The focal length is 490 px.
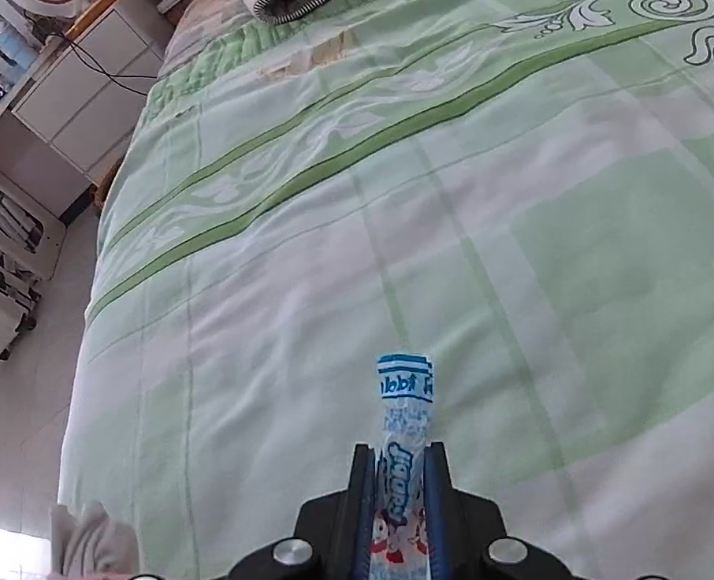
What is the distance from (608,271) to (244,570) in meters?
0.180

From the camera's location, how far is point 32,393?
66.68 inches

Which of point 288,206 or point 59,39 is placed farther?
point 59,39

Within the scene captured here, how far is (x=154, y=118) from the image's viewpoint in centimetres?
56.4

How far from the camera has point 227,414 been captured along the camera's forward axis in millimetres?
242

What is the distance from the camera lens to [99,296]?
0.384 m

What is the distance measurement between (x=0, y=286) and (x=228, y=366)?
2.266 metres

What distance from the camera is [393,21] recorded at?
414 mm

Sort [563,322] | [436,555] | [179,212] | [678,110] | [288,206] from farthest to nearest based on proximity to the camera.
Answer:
[179,212] → [288,206] → [678,110] → [563,322] → [436,555]

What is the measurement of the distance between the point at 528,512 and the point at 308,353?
0.429ft

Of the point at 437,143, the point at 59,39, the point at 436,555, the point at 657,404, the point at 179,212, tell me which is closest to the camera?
the point at 436,555

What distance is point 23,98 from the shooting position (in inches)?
55.34

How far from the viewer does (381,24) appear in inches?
16.56

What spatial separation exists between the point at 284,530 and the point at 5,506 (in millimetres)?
2076

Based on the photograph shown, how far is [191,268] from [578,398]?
10.48 inches

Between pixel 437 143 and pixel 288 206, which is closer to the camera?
pixel 437 143

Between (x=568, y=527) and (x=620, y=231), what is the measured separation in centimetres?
12.9

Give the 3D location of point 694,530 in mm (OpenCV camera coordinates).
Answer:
(111, 78, 116)

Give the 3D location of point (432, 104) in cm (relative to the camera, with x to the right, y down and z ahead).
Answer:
(4.8, -12.6, 30.8)

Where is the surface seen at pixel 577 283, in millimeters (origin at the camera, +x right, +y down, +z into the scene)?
(93, -4, 191)

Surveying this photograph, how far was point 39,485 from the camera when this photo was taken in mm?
1385

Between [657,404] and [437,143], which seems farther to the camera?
[437,143]

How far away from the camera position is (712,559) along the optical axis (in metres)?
0.107
